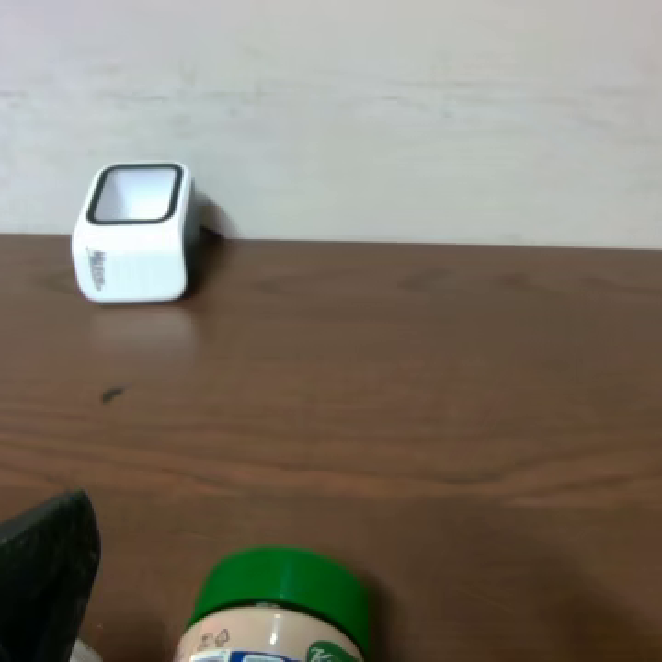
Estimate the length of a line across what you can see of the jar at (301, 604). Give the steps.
Actual span ≈ 6.0 cm
Endpoints: (195, 604), (366, 604)
Span in pixels = 366 − 195 = 171 px
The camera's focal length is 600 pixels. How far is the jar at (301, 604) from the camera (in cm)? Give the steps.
Depth = focal length × actual span ÷ span in pixels = 600 × 6.0 ÷ 171 = 21.1 cm
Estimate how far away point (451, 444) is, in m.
0.359
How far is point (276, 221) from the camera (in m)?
0.613
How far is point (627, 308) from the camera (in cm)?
50.7
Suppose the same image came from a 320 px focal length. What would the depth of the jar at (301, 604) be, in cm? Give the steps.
Depth = focal length × actual span ÷ span in pixels = 320 × 6.0 ÷ 171 = 11.2 cm
